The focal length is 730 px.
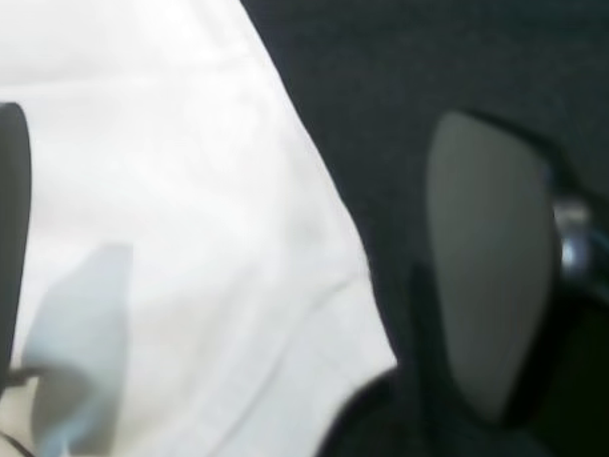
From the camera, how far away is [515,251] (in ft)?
0.275

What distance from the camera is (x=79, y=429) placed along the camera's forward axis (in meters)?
0.158

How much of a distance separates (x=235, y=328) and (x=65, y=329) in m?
0.039

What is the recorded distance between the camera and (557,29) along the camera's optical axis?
191 millimetres

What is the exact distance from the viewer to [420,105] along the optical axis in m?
0.184

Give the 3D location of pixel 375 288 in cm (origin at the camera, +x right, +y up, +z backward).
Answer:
(1.6, -1.4, -17.3)

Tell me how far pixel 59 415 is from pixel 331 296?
6.7 cm

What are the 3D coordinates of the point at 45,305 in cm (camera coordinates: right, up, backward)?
(-6.0, -1.8, -16.3)

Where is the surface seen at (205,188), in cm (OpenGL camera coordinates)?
(-2.4, 1.0, -17.4)

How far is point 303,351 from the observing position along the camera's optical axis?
167mm

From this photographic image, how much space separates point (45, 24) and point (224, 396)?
10.3cm

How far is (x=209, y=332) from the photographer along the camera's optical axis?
166 millimetres

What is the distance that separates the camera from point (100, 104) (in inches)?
6.97

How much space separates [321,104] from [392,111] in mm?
17

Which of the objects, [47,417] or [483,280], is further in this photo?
[47,417]

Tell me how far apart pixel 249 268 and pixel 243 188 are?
0.064ft

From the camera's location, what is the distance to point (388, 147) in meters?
0.181

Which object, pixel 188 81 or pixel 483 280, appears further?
pixel 188 81

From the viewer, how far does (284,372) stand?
16.6cm

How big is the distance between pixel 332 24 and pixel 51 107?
7.4 cm
